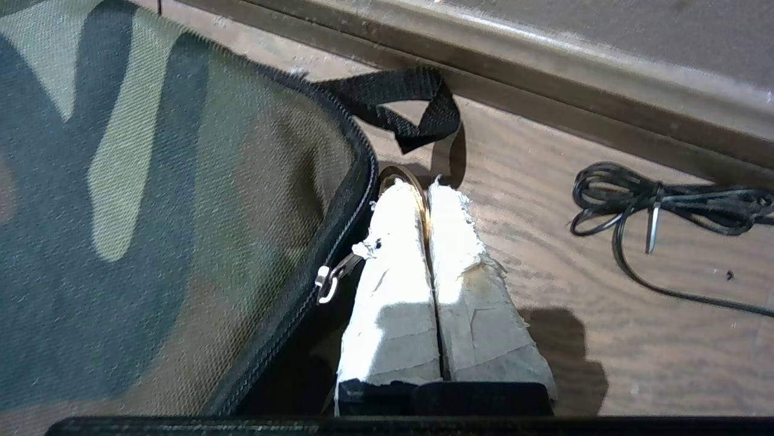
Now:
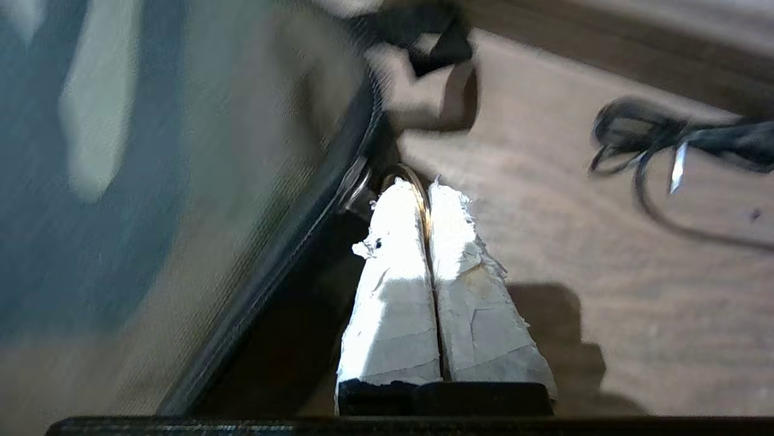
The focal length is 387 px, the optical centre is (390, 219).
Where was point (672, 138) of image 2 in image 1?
[646, 202]
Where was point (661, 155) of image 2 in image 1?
[637, 217]
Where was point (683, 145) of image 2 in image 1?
[656, 209]
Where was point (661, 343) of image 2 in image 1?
[643, 403]
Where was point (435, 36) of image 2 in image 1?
[423, 104]
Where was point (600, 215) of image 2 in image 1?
[581, 275]
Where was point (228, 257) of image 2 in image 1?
[218, 354]
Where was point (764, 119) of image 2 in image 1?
[729, 186]
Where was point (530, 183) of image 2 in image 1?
[513, 243]
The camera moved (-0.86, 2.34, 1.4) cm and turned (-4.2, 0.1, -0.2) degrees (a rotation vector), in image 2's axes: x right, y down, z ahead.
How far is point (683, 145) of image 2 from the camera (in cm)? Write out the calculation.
In image 1: (656, 209)
Lens distortion: small
Corrected for the turn = (656, 209) rotated by (4.2, -0.1, 0.2) degrees = (656, 181)
Disparity in y = 181 − 145 = 36 px
Pixels from centre = 181 − 219 = -38 px
Depth = (focal length × move down − pixels from centre × move ahead) / disparity = (387 × 2.34 − (-38) × 1.4) / 36 = (905.58 − (-53.2)) / 36 = 958.78 / 36 = 26.6 cm
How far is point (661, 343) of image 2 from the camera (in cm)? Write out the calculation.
In image 1: (643, 403)
Lens distortion: small
Corrected for the turn = (643, 403) rotated by (4.2, -0.1, 0.2) degrees = (634, 370)
Disparity in x = 634 − 661 = -27 px
Pixels from centre = 634 − 390 = 244 px
Depth = (focal length × move right − pixels from centre × move ahead) / disparity = (387 × (-0.86) − 244 × 1.4) / (-27) = (-332.82 − 341.6) / (-27) = -674.42 / (-27) = 25.0 cm
